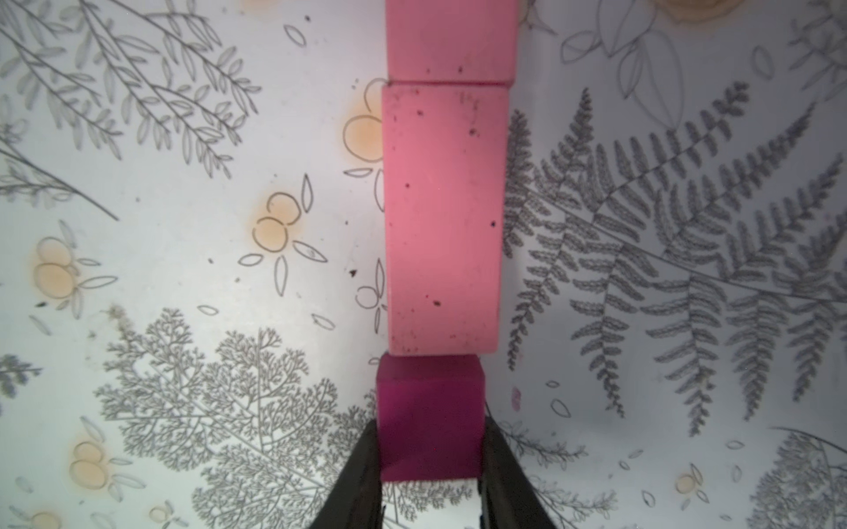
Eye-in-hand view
Prompt: Would moving the gripper 0.03 metres in its pointing direction leave it still before the pink block located at (442, 122)? Answer yes or no.
Response: no

Prompt: What's the horizontal offset of the pink block located at (442, 122) from the tool tip in this view?
Response: right by 0.003 metres

Prompt: In the left-right direction, how far is the matte pink brick located at (451, 39) from the fingers?
Response: right by 0.004 metres

Prompt: State the up/down offset of the matte pink brick located at (451, 39) from the gripper's pointing line in the tool frame.
Response: up by 0.100 metres

Prompt: How much do I need to move up or down, in my own frame, to center the gripper on the pink block located at (442, 122)?
Response: up by 0.085 metres

Prompt: Along the line the hand is pointing, how far ahead of the fingertips does the matte pink brick located at (451, 39) lie?
Response: 0.015 metres

